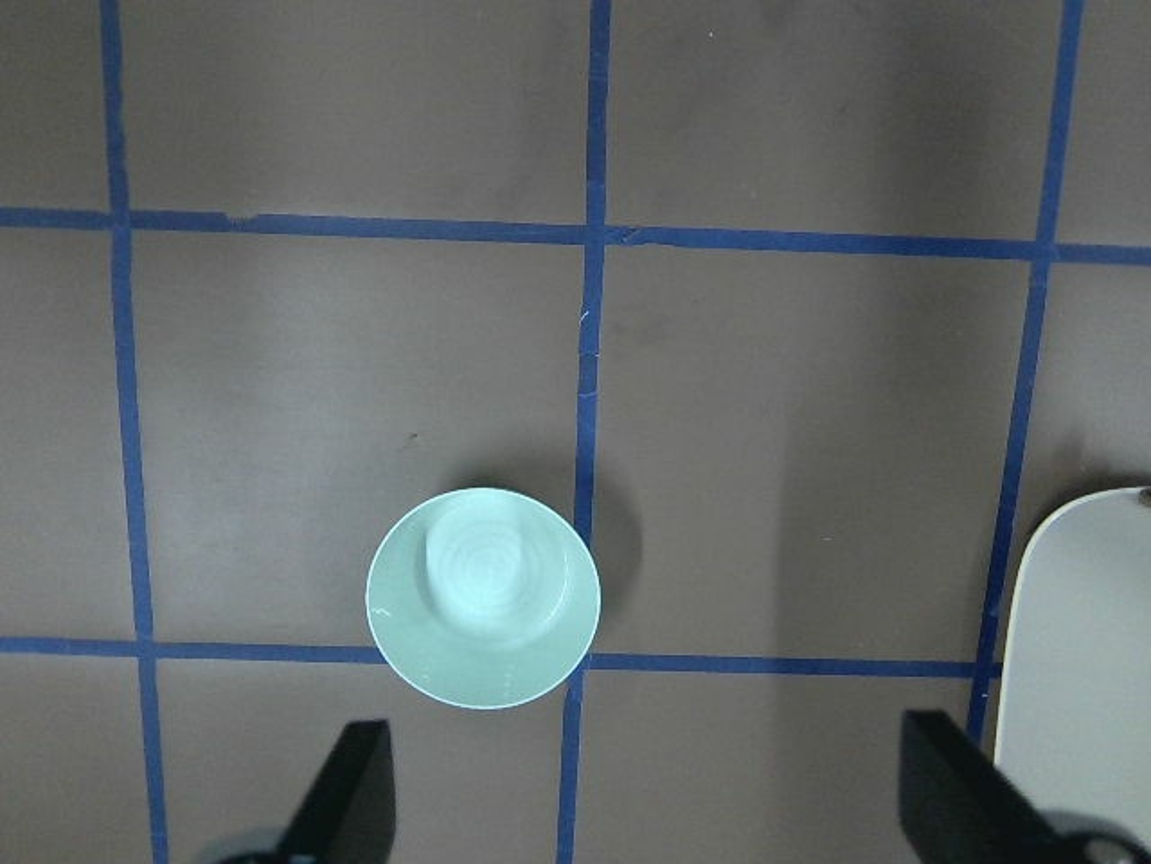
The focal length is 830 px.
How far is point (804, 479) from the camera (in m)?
0.455
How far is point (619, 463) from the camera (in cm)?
45.2
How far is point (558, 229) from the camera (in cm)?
42.7
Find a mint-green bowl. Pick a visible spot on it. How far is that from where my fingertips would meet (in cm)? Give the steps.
Where the fingertips would meet: pixel (642, 739), depth: about 16.0 cm
Mint-green bowl: pixel (481, 596), depth: about 46.3 cm
Ahead = object depth - fingertip depth = 46.3 - 16.0 = 30.3 cm
Right of the fingertips: about -7.0 cm
Down from the fingertips: about 3.5 cm
Total distance = sqrt(ahead^2 + right^2 + down^2) = sqrt(30.3^2 + (-7.0)^2 + 3.5^2) = 31.3 cm
